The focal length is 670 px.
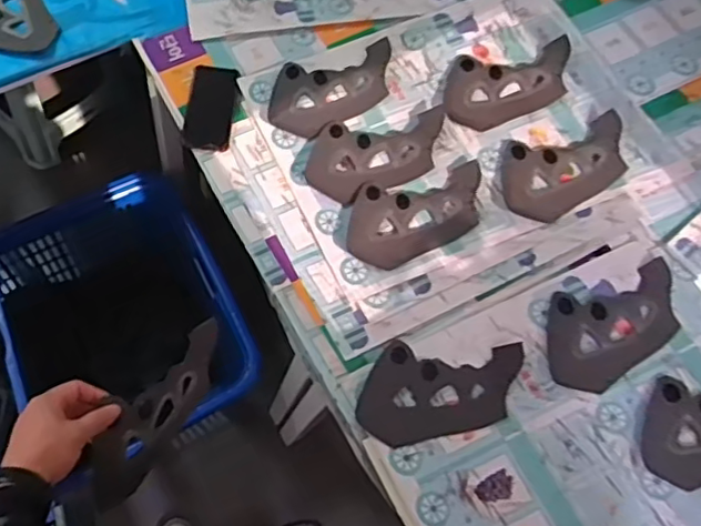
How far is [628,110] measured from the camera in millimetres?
1168

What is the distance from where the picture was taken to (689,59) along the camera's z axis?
1268 mm

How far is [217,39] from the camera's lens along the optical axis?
1.067 m

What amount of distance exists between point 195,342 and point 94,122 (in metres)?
1.183

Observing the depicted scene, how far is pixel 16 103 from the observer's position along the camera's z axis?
1.553 metres

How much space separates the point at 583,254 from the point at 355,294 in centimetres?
34.1

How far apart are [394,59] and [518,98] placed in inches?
7.99

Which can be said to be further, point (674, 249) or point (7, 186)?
point (7, 186)

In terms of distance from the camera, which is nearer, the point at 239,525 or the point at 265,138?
the point at 265,138

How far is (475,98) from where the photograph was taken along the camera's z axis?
3.644 ft

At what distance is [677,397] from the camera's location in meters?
1.001

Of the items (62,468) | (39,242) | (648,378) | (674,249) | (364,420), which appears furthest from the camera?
(39,242)

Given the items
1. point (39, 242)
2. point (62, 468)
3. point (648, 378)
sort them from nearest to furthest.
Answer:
point (62, 468) < point (648, 378) < point (39, 242)

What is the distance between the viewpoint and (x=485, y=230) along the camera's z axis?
40.17 inches

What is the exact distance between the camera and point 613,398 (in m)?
0.984

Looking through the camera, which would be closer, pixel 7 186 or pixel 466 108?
pixel 466 108

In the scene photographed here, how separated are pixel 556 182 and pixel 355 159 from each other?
0.957 ft

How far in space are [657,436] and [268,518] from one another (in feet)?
3.034

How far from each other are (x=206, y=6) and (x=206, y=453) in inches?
40.23

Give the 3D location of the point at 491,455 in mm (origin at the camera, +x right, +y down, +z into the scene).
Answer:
(166, 243, 906)

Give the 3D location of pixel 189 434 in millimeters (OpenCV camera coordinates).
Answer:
(-393, 415, 1569)

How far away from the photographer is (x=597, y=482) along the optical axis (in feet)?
3.062

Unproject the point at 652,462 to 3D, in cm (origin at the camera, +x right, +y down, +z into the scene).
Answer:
(36.8, 25.4, 96.5)
